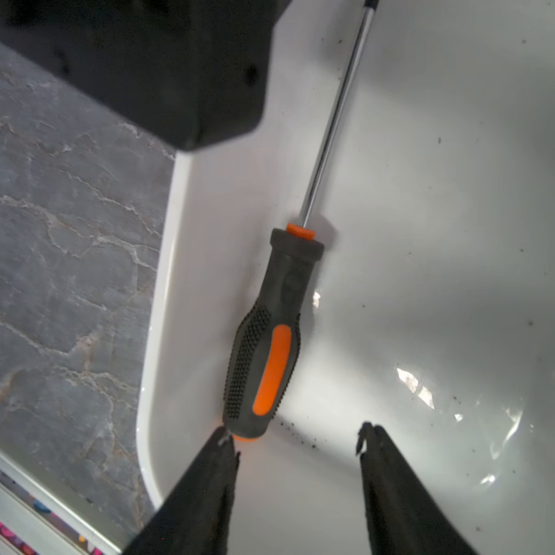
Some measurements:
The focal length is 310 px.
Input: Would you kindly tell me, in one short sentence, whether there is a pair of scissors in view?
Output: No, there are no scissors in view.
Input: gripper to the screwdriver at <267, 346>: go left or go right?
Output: Left.
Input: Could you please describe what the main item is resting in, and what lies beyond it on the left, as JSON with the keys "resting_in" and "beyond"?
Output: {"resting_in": "shiny white tray or basin", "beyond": "grey marble-patterned surface"}
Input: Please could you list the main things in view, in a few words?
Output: Screwdriver, white tray, grey marbled surface, black gripper parts
